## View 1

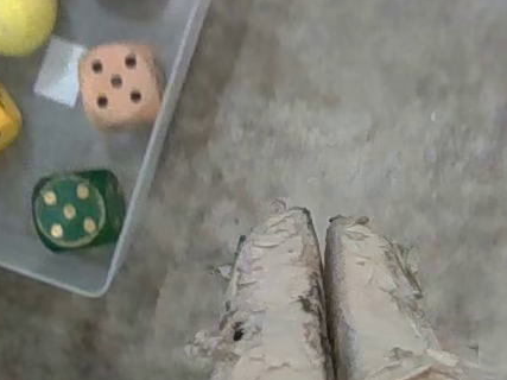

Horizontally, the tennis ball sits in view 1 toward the left.
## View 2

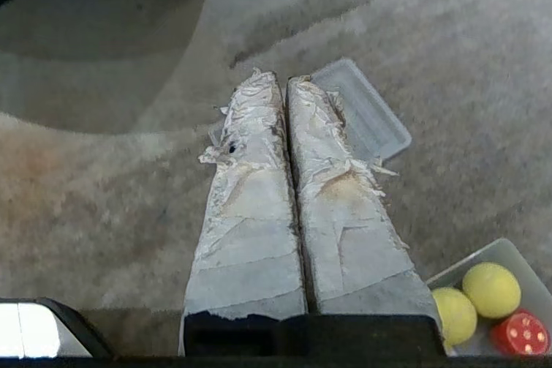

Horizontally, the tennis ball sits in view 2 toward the right.
